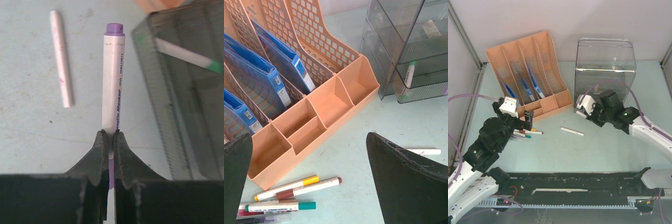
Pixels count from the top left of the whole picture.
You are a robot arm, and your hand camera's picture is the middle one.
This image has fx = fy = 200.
The remaining forward travel before the fingers are even with the green-capped marker at (409, 75) is 25 cm.
To line the gripper up with the green-capped marker at (409, 75), it needs to move 21 cm right.
